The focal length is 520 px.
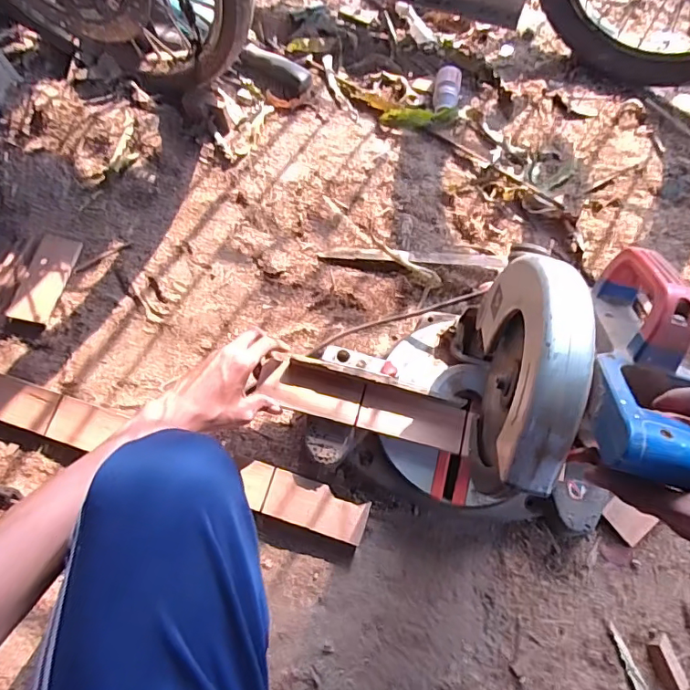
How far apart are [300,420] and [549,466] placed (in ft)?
1.189

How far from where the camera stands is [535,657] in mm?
594

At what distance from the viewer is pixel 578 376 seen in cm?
35.6

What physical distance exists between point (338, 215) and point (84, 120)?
1.335 ft

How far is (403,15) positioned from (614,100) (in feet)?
1.239

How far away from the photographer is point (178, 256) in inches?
28.21

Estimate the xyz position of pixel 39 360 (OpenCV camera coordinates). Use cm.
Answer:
(-39.4, 2.0, 67.5)

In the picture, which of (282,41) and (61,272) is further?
(282,41)

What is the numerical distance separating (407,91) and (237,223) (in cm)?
34.4

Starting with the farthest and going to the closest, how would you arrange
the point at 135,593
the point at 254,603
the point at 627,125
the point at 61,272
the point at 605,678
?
1. the point at 627,125
2. the point at 61,272
3. the point at 605,678
4. the point at 254,603
5. the point at 135,593

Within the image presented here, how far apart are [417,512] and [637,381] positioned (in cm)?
34.3

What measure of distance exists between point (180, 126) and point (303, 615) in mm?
685

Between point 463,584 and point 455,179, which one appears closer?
point 463,584

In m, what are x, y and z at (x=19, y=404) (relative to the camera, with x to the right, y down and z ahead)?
(-0.403, 0.074, 0.650)

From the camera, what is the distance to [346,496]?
2.137 ft

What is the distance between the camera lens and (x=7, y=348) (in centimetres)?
68.4

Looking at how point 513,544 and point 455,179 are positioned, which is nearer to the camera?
point 513,544

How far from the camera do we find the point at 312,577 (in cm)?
61.4

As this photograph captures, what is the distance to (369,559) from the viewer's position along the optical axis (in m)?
0.621

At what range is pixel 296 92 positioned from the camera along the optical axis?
794 millimetres

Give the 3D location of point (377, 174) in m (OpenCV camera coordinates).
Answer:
(0.048, -0.250, 0.750)

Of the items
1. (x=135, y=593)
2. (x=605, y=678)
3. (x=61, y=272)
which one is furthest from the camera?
(x=61, y=272)

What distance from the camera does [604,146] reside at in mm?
784
